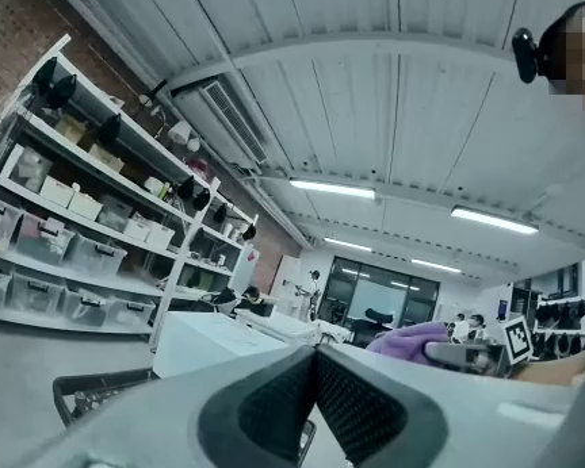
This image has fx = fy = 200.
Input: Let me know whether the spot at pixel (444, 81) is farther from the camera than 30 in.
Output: Yep
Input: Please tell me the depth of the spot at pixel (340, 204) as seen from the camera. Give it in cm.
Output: 373.3 cm
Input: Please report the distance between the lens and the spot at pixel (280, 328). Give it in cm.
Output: 157.3 cm
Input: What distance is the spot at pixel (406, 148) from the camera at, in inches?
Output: 74.2 in
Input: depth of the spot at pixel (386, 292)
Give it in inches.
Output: 181.8 in
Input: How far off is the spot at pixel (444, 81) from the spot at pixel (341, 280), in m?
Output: 4.629 m
